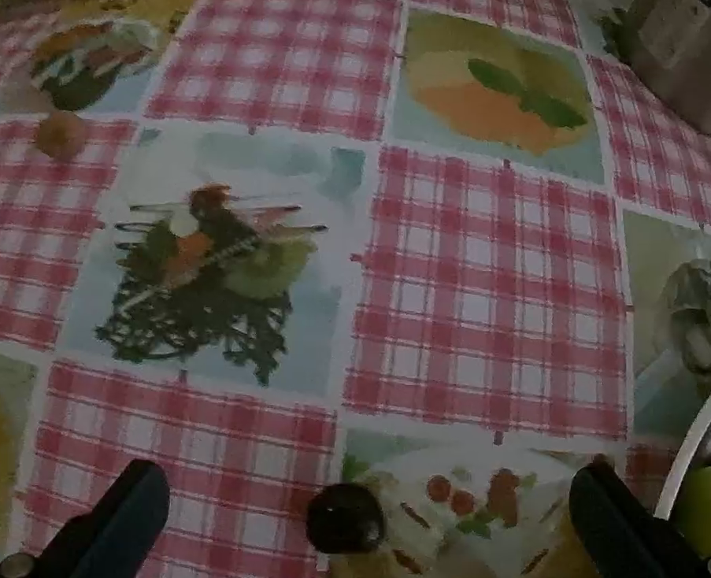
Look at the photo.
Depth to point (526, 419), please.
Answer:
Roughly 178mm.
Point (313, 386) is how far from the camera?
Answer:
Roughly 178mm.
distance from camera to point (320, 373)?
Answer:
180mm.
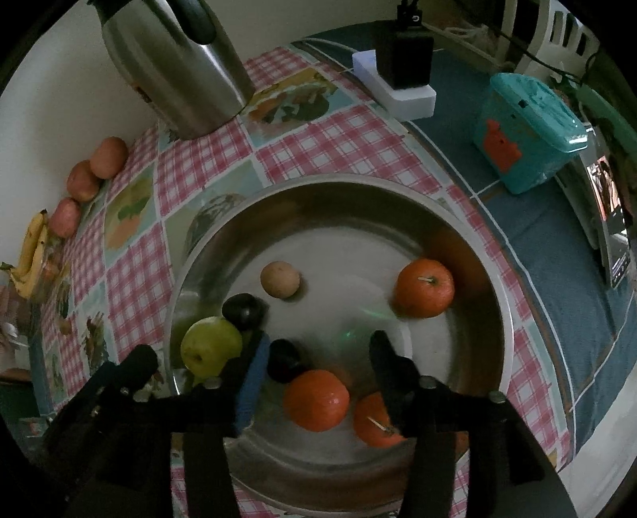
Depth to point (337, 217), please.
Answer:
Roughly 170mm.
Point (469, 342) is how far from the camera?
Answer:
Roughly 132mm.
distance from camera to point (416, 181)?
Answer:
174mm.
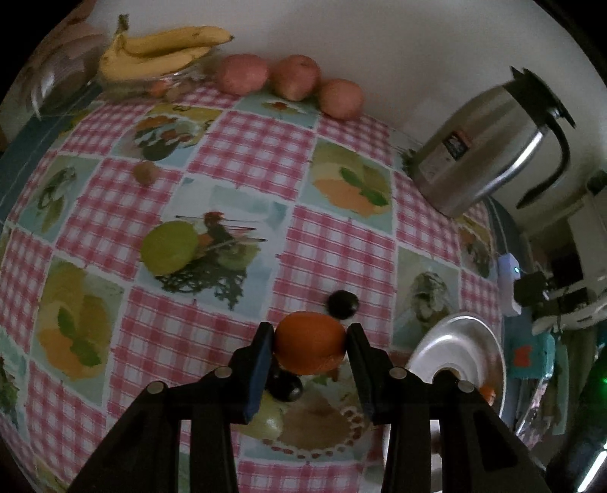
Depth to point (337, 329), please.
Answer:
Roughly 113mm.
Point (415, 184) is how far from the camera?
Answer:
Roughly 312mm.
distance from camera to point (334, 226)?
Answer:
237mm.
